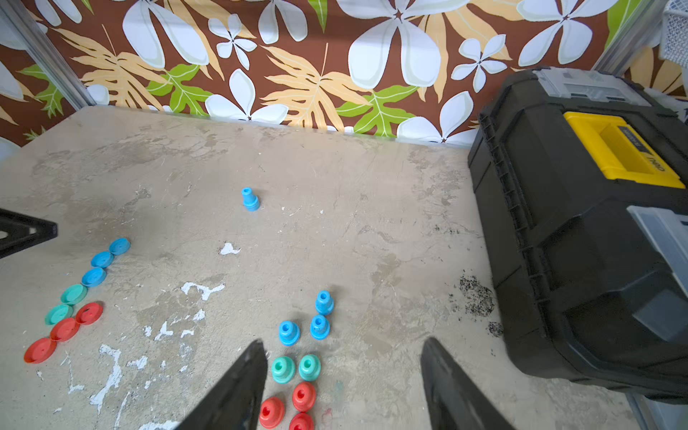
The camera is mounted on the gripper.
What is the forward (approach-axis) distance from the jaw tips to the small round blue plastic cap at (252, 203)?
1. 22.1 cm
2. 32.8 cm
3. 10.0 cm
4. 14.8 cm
2.
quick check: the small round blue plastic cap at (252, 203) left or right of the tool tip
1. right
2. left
2.
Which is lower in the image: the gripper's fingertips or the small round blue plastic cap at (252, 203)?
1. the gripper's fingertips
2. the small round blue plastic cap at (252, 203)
1.
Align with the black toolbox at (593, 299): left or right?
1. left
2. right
2.
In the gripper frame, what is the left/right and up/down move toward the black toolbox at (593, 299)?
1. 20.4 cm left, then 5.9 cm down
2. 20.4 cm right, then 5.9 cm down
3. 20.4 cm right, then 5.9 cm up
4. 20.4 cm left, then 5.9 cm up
2.
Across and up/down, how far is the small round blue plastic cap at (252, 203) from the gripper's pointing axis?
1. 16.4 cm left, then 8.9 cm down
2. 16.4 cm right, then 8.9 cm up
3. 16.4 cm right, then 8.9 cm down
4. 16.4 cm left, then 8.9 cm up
1.
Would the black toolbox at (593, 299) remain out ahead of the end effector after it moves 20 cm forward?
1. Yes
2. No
2.
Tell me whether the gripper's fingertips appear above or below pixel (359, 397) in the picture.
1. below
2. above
2.
